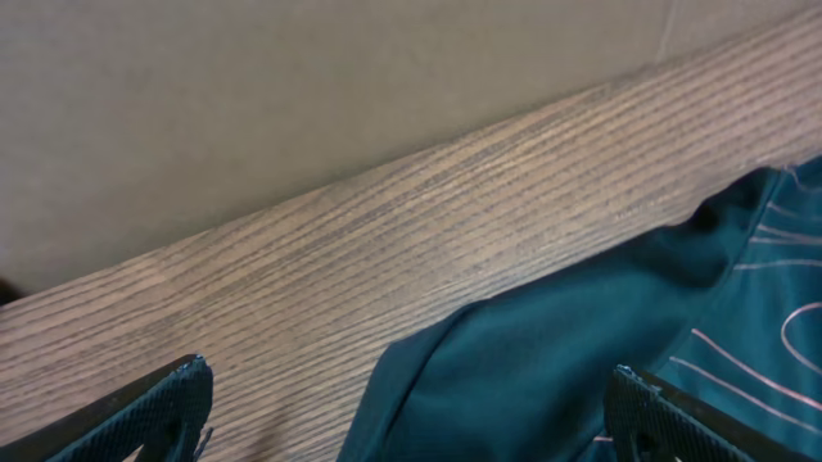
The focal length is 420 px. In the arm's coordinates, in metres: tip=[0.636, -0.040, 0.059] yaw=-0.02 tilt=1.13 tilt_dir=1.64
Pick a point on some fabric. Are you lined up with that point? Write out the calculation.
Fabric: at (691, 303)
Going straight down, the gripper lands at: (435, 429)
Gap right in the picture ≈ 0.089 m
Gap up in the picture ≈ 0.036 m
Picture right, in the arm's axes = (cos(yaw), sin(yaw)) = (cos(-0.02), sin(-0.02)) = (1.000, -0.020)
Picture up, in the arm's axes = (-sin(yaw), cos(yaw)) = (0.020, 1.000)
Move = gap right × picture right + gap up × picture up = 0.089 × (1.000, -0.020) + 0.036 × (0.020, 1.000) = (0.090, 0.034) m
Goal = tip + move = (0.636, -0.040) + (0.090, 0.034) = (0.726, -0.006) m
Distance to move = √(0.090² + 0.034²) = 0.096 m
Lined up (within 0.02 m)? 0.096 ≥ 0.02, so no
